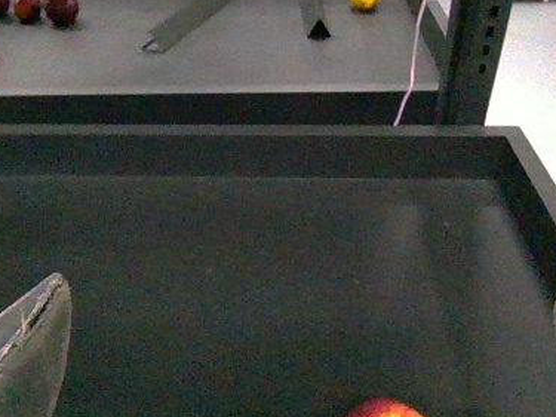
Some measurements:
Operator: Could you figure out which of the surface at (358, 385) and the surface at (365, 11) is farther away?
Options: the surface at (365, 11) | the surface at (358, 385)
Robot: the surface at (365, 11)
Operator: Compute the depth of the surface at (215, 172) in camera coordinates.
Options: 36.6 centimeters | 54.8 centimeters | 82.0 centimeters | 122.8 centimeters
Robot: 82.0 centimeters
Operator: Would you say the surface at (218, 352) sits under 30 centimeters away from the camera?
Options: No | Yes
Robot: No
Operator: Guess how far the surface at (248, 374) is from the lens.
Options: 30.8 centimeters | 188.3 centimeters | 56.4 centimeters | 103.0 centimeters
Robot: 56.4 centimeters
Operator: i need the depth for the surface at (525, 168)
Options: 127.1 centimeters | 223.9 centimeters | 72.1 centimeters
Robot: 72.1 centimeters
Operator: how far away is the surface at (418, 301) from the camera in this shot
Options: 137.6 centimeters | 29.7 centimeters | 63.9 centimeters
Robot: 63.9 centimeters
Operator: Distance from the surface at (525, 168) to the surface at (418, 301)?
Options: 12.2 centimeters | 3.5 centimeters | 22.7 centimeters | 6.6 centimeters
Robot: 22.7 centimeters
